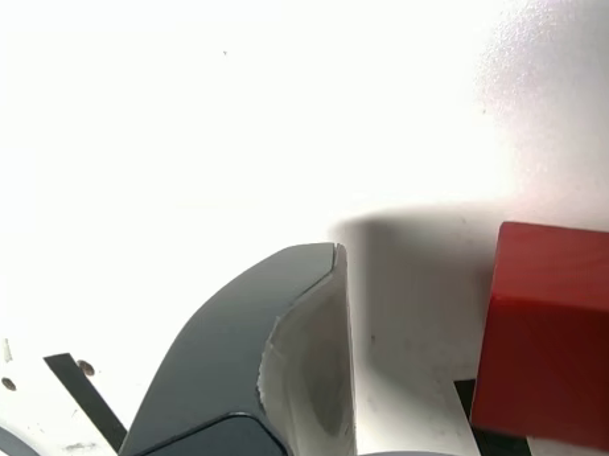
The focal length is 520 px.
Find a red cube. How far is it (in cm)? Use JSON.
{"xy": [581, 336], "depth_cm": 10.9}
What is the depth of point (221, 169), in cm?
16.2
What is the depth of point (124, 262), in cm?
19.6
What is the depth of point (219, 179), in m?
0.164
